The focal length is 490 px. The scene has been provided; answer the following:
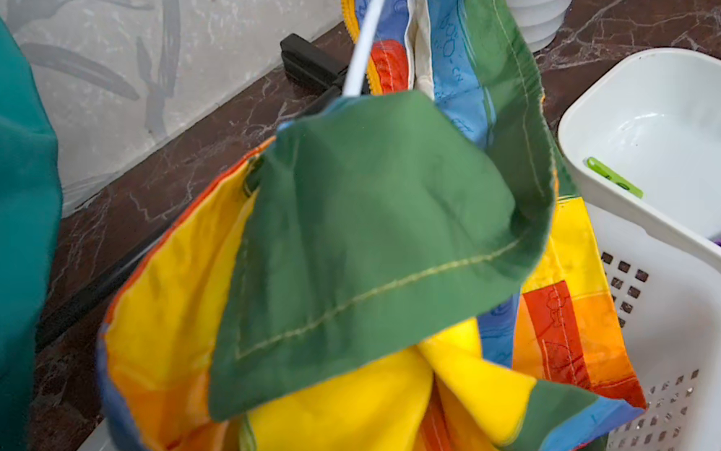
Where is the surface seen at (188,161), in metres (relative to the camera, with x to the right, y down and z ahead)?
(-0.189, -0.067, 0.546)

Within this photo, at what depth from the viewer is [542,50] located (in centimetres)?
54.1

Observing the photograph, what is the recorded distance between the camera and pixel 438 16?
0.755ft

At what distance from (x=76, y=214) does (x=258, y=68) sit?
0.271 m

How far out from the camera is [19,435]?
194 millimetres

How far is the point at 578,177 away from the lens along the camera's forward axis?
1.217 feet

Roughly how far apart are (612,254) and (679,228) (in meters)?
0.074

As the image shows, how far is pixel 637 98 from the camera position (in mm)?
437

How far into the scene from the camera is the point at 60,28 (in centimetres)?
48.0

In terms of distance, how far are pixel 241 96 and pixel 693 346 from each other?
20.09 inches

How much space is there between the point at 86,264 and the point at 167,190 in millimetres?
103

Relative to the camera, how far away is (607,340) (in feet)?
0.748

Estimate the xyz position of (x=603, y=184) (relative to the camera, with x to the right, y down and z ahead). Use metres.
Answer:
(0.179, -0.028, 0.351)

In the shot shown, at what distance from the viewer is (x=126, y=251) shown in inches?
19.32

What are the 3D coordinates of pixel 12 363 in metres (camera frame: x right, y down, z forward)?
(-0.133, 0.049, 0.193)

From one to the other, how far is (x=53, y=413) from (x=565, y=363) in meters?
0.400

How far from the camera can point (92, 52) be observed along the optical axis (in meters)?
0.509

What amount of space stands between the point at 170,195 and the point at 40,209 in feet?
1.093
